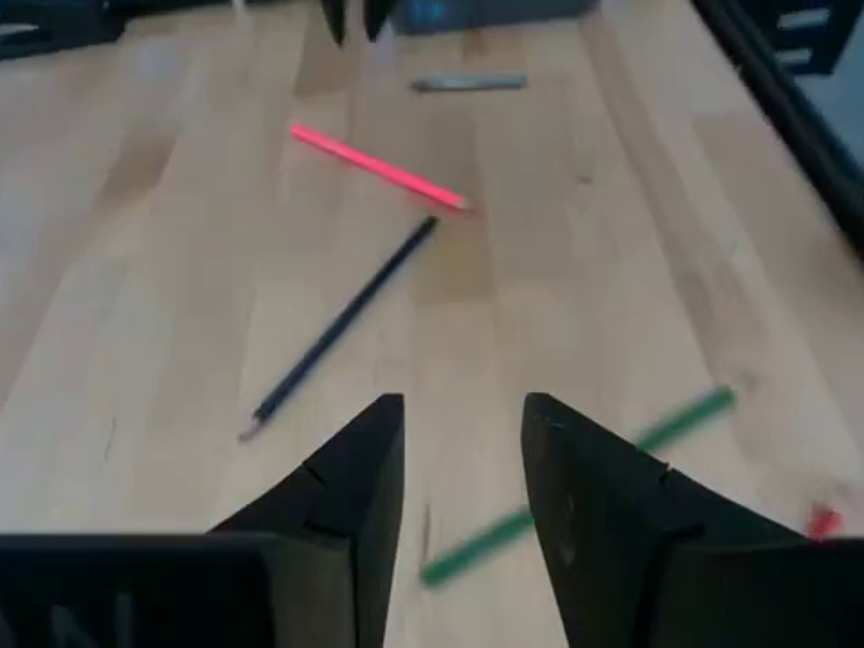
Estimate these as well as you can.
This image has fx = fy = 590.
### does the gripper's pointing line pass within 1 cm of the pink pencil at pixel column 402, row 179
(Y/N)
N.

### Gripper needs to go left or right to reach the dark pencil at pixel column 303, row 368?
Left.

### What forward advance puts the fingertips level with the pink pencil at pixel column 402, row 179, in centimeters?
Around 31 cm.

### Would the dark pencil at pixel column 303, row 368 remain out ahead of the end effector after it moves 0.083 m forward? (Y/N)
Y.

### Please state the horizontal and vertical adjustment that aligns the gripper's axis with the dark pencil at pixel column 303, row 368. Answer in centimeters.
Left: 7 cm; down: 7 cm.

